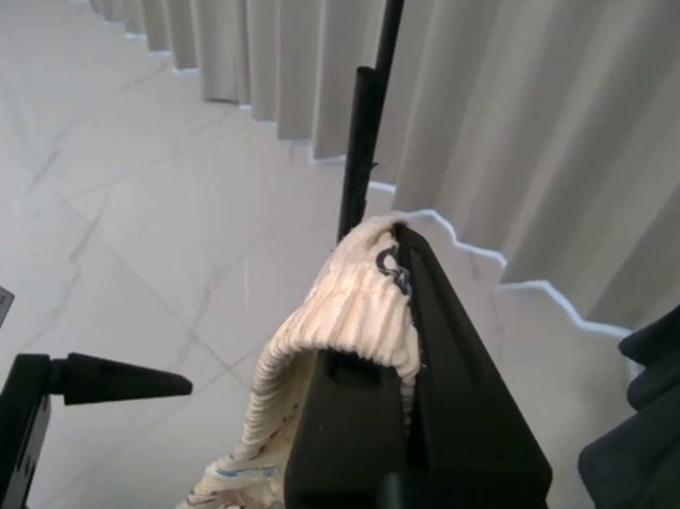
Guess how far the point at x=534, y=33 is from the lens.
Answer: 107.2 centimeters.
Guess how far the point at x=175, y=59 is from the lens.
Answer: 202.2 centimeters.
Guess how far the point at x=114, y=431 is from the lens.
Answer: 100.7 centimeters.
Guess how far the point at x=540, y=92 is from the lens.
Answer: 113.0 centimeters.
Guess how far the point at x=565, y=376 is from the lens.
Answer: 121.0 centimeters.
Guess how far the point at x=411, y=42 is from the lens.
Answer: 131.1 centimeters.
